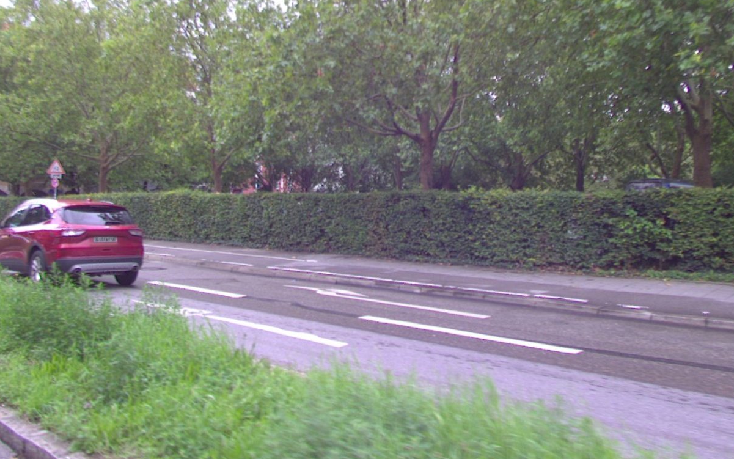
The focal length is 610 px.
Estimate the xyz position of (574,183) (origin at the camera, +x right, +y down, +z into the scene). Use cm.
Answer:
(1692, -371, 4938)

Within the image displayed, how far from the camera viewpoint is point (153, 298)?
10.7 meters

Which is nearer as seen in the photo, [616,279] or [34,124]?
[616,279]

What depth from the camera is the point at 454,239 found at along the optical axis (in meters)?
15.4

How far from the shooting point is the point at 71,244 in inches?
401

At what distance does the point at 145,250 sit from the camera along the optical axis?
10.8 metres

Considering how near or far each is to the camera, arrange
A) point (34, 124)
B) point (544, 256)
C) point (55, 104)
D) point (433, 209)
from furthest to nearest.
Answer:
point (34, 124)
point (55, 104)
point (433, 209)
point (544, 256)

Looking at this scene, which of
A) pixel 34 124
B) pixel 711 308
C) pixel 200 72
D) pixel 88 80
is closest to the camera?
pixel 711 308

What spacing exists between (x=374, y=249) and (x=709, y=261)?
825 cm

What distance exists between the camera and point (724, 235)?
12.1m

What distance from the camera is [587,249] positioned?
13.5m

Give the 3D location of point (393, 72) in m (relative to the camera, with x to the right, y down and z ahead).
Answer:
(0.73, -4.12, 16.27)

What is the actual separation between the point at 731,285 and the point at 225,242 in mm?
15862

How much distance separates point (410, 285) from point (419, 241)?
3.88m

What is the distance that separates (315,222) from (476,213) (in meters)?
5.57

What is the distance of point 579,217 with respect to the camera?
13.5 meters

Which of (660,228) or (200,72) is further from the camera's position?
(200,72)

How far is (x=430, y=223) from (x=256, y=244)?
23.7ft

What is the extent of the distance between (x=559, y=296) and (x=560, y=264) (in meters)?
3.79

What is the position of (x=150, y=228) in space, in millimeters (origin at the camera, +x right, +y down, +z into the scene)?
(-3911, -17, 11066)

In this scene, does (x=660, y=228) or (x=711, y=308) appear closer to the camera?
(x=711, y=308)

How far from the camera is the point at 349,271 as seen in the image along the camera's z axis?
14.6 m

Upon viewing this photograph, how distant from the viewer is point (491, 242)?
14.8m
